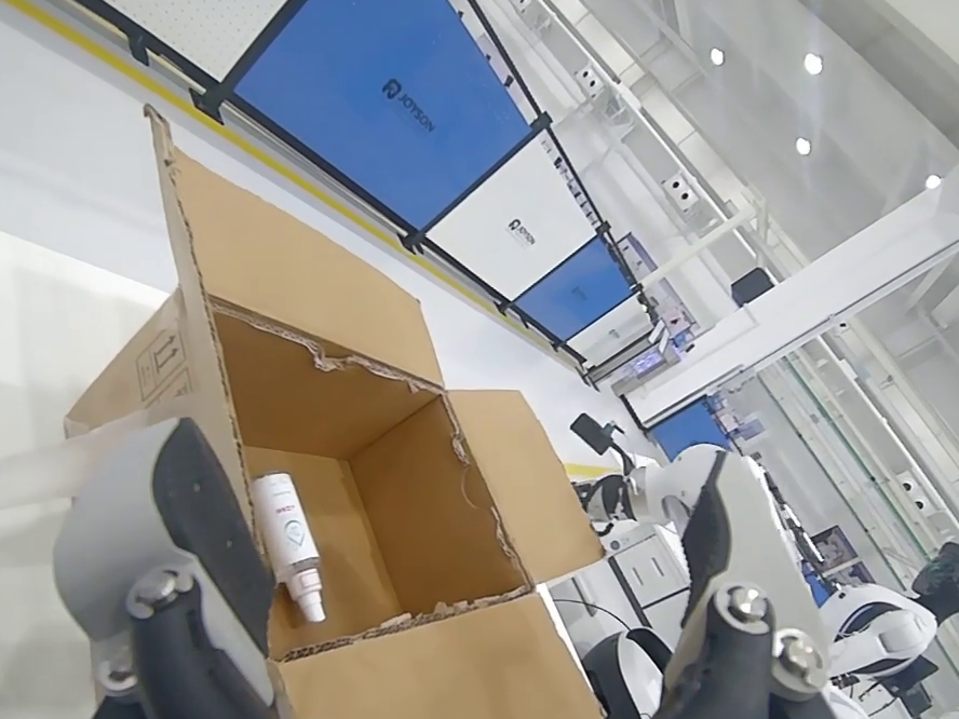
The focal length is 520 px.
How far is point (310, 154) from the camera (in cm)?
248.3
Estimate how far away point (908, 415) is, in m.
5.47
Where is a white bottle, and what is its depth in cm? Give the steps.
Position in the image: (283, 526)
Edge pixels: (266, 475), (316, 622)
Span in the image = sqrt((316 - 266)^2 + (622 - 475)^2) = 155 px
Real span ≈ 13.7 cm
Depth = focal length * real span / span in the image = 520 * 13.7 / 155 = 46.0 cm
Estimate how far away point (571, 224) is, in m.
3.67
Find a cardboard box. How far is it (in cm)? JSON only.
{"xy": [436, 498], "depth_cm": 54.4}
